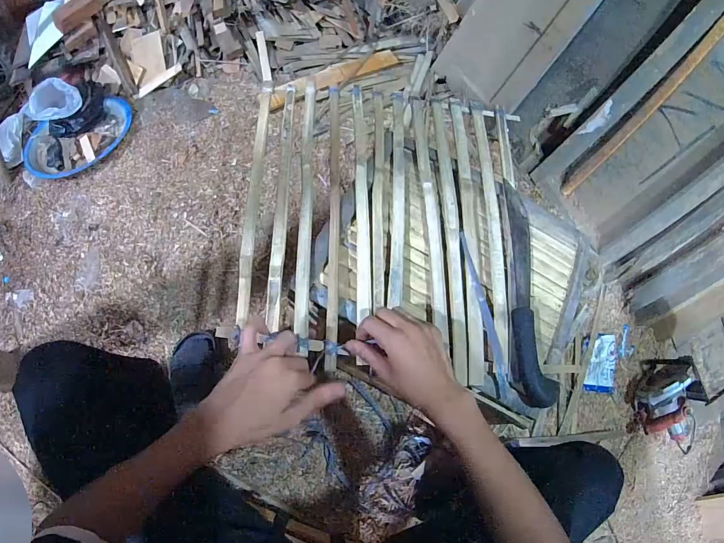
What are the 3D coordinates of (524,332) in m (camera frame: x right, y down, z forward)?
(0.223, 0.080, 0.500)

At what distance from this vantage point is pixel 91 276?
0.81 m

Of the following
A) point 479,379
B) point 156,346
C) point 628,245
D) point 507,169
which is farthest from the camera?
point 628,245

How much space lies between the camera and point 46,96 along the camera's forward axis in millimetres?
769

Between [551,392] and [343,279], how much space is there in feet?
1.09

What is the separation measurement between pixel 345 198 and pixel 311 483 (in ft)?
1.87

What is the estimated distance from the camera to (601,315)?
964mm

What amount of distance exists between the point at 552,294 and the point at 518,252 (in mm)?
89

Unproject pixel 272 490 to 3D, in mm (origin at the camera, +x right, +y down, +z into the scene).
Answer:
(-174, 452, 706)

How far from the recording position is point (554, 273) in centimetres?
58.2

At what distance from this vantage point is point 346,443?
2.496 feet

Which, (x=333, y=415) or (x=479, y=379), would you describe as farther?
(x=333, y=415)

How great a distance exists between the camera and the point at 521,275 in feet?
1.78

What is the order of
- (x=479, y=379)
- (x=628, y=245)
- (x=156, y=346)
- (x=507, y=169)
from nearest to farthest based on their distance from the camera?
(x=479, y=379) < (x=507, y=169) < (x=156, y=346) < (x=628, y=245)

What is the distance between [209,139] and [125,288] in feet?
1.62

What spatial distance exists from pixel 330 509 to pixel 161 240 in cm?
74.3

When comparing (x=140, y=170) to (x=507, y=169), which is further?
(x=140, y=170)

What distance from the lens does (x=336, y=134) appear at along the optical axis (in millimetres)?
632

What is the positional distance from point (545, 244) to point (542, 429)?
0.51 metres

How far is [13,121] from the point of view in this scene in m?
0.91

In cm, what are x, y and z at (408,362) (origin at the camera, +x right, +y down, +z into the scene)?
(4.9, 9.3, 39.6)

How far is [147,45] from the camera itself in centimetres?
100.6

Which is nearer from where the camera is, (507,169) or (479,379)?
(479,379)
